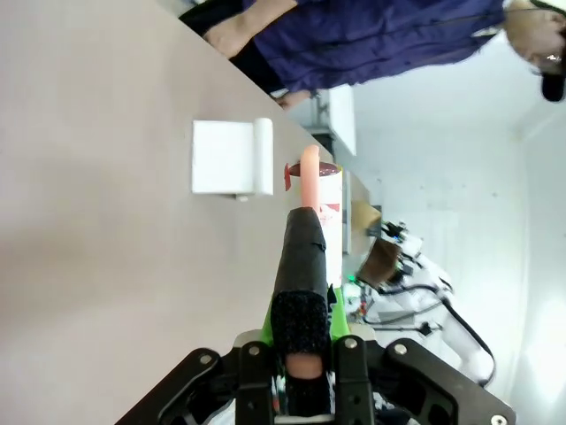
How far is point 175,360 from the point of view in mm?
378

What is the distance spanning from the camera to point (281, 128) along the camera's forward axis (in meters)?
0.735

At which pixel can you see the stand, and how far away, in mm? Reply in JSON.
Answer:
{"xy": [232, 158], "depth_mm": 438}

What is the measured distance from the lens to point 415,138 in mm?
3885

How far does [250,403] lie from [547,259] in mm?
3485

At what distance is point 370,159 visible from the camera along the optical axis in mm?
4227

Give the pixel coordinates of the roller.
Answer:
[323,196]

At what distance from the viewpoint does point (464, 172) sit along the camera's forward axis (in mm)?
3588

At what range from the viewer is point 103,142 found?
281mm

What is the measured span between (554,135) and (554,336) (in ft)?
6.158

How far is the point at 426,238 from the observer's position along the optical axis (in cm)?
387.3

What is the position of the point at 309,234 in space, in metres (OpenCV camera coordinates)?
(0.010, 0.002, 0.159)

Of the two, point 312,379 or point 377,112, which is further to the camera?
point 377,112

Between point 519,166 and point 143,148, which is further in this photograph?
point 519,166

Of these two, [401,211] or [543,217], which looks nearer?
[543,217]

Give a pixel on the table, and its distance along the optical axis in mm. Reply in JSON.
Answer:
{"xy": [89, 177], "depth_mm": 267}

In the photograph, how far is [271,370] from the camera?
0.097 metres

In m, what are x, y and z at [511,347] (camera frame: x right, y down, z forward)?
(2.781, 1.478, 3.131)

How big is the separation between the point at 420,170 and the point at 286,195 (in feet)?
11.943

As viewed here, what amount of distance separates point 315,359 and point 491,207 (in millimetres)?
4158
